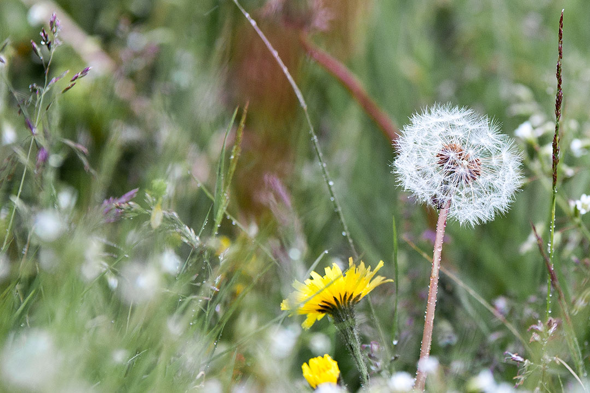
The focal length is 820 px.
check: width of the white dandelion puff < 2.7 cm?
no
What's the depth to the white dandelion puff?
around 27.5 cm
